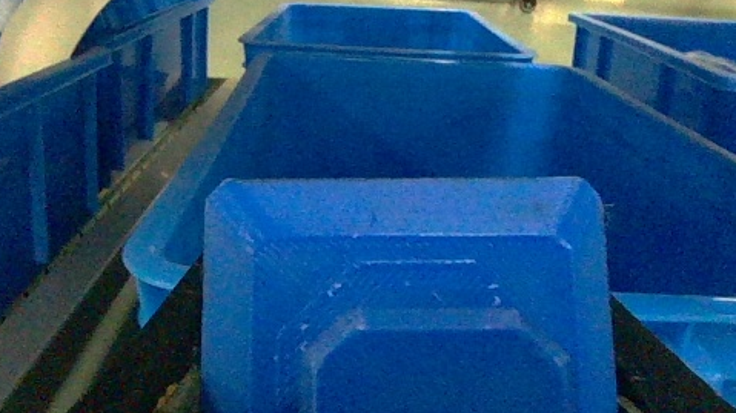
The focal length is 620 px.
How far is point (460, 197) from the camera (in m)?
0.069
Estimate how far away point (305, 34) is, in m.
1.074
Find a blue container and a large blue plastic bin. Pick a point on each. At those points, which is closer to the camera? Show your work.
Blue container: pixel (394, 323), depth ≈ 6.0 cm
Large blue plastic bin: pixel (298, 28), depth ≈ 106.9 cm
Compare the depths: 6.0 < 106.9
Closer to the camera: blue container
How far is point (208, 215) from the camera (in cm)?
7.0
